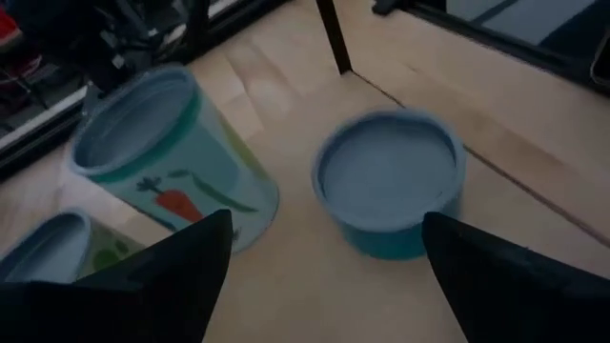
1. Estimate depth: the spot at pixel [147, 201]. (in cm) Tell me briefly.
I'd say 13.3 cm.
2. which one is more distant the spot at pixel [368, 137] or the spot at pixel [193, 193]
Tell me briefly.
The spot at pixel [368, 137] is the more distant one.
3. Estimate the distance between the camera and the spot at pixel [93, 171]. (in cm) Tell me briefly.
Roughly 12.6 cm.
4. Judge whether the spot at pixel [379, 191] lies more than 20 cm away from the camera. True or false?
false
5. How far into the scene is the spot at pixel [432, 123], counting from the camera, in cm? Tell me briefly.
Estimated at 14.7 cm.
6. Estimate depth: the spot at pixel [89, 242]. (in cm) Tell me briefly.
Maybe 14.1 cm.
